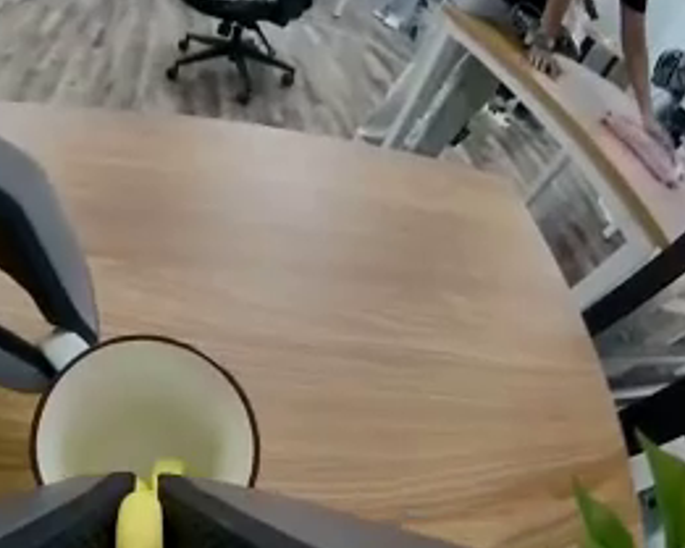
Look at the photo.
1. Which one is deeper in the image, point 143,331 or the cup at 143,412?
Probably point 143,331.
